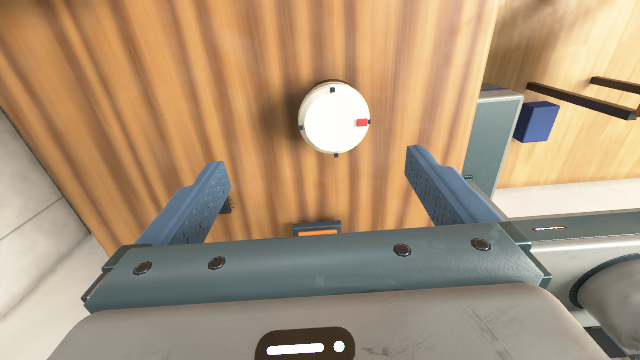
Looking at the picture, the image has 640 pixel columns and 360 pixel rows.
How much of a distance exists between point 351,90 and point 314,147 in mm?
87

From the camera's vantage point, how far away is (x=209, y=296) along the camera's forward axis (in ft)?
0.20

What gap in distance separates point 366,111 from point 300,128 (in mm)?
86

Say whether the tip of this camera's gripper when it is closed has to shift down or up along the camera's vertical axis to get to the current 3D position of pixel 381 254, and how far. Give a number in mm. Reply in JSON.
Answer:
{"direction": "down", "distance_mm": 28}

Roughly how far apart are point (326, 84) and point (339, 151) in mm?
88

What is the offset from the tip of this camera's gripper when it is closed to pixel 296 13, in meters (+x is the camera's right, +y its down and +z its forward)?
(-0.026, -0.198, 0.159)

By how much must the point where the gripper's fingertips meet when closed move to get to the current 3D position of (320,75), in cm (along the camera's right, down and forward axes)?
(0.3, -13.6, 19.7)

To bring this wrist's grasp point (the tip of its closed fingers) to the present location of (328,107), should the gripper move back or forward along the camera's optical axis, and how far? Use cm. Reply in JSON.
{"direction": "forward", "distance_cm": 15.8}

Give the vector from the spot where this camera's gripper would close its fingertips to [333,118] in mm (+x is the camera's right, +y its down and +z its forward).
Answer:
(20, -69, 165)

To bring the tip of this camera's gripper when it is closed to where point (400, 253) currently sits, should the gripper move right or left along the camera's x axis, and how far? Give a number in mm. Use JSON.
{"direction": "right", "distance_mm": 24}

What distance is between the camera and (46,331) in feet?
3.14

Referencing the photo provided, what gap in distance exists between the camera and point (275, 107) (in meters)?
0.38

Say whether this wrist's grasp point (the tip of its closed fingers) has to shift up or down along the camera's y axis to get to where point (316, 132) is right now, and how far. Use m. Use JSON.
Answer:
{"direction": "up", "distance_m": 0.054}

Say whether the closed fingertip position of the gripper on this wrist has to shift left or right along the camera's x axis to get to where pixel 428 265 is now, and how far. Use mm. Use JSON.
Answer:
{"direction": "right", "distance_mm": 30}

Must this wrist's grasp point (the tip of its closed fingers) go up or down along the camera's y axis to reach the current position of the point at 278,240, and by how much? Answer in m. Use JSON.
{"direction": "down", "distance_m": 0.026}

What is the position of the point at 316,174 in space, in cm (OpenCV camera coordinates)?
(-0.6, -0.9, 44.2)

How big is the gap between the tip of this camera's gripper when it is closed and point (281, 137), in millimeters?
256

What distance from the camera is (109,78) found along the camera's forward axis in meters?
0.36

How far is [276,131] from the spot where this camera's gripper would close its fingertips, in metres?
0.26

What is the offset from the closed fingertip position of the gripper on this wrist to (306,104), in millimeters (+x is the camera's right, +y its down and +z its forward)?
(-14, -86, 160)
